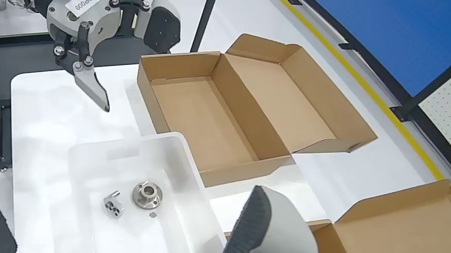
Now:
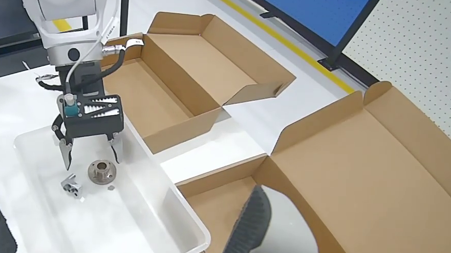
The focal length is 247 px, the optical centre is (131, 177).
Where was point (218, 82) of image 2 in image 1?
[291, 125]
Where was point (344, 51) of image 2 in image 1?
[421, 104]
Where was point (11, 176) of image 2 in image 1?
[56, 177]
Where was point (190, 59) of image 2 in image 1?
[263, 91]
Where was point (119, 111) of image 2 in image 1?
moved
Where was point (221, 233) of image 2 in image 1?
out of view
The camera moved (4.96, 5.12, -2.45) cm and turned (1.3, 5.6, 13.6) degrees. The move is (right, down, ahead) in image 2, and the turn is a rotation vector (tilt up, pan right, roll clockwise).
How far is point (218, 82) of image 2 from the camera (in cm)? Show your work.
Match in image 1: (291, 125)
Lens distortion: too large to triangulate
Estimated depth ≈ 58.5 cm
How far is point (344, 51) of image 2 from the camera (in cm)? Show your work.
Match in image 1: (421, 104)
Lens distortion: too large to triangulate
Estimated depth ≈ 158.2 cm
